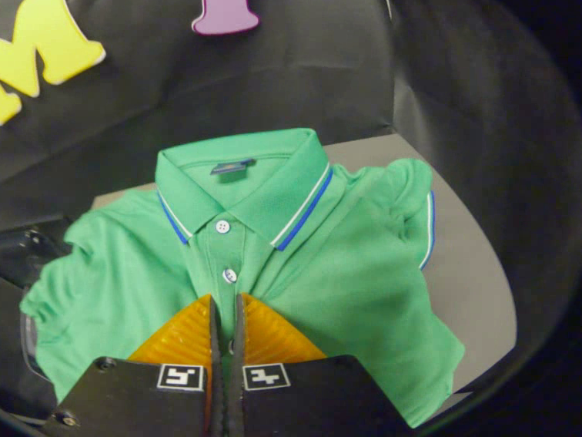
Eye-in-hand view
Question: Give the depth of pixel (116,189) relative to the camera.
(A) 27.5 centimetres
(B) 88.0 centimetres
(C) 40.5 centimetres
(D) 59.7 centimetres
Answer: (D)

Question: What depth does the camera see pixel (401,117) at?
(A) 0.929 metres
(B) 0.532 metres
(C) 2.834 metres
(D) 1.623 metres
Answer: (B)

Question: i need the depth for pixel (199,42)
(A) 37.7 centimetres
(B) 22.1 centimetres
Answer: (A)

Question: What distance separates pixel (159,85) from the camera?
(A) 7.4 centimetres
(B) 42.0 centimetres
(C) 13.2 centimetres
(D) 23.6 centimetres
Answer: (B)

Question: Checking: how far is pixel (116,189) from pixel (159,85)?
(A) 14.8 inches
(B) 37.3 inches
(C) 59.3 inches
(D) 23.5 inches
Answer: (A)

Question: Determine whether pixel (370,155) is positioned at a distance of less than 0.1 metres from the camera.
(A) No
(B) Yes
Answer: (A)

